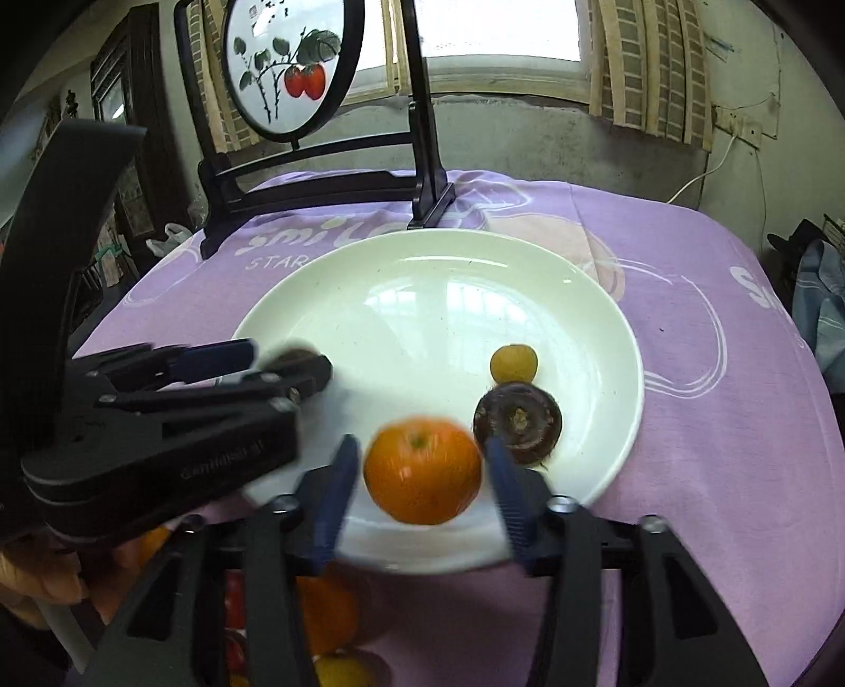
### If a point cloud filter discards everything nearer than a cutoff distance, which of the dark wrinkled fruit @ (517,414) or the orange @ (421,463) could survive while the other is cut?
the dark wrinkled fruit

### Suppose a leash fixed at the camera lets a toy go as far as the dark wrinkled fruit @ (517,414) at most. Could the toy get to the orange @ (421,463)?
yes

